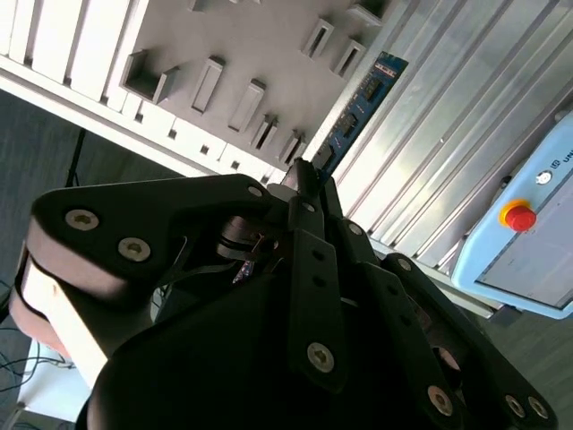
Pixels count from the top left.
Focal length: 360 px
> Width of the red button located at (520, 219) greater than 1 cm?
Yes
